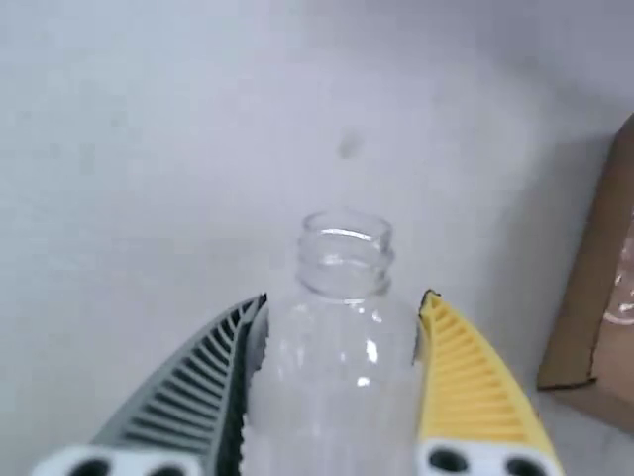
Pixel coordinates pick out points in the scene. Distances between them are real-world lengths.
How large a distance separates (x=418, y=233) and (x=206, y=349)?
170mm

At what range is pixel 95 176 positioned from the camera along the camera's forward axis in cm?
27.4

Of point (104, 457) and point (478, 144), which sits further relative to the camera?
point (478, 144)

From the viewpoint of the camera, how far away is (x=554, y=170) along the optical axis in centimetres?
26.1

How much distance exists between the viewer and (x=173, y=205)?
0.868ft

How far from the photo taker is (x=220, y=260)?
25.1cm

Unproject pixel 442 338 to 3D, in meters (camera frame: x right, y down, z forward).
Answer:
(0.031, 0.024, 0.110)

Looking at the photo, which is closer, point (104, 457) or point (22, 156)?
point (104, 457)

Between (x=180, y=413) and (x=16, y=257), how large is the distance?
22.7 centimetres

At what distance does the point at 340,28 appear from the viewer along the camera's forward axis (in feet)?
0.99

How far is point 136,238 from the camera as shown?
259 mm

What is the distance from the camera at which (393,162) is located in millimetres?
268

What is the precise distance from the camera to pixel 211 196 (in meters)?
0.27

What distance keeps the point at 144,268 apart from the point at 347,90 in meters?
0.16

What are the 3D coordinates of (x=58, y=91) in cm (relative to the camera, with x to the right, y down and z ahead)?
(-17.1, -9.8, 29.7)

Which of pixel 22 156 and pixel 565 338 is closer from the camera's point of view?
pixel 565 338

